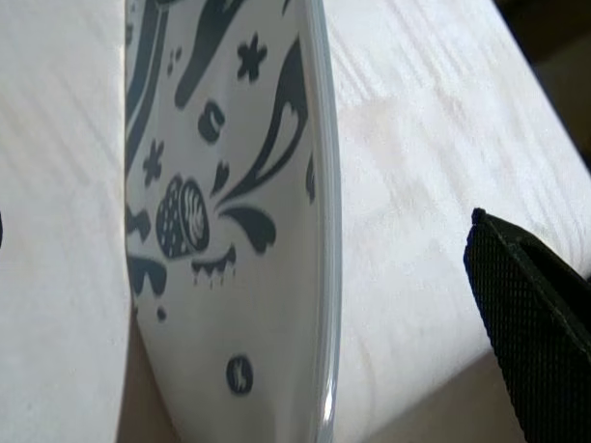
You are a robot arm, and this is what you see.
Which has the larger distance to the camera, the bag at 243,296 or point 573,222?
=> point 573,222
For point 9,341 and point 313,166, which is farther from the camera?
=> point 9,341
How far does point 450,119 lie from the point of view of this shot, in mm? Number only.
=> 335
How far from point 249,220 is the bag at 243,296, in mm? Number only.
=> 19
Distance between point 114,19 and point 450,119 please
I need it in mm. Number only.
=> 178
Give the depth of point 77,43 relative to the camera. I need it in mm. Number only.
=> 219
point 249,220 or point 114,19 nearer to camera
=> point 249,220
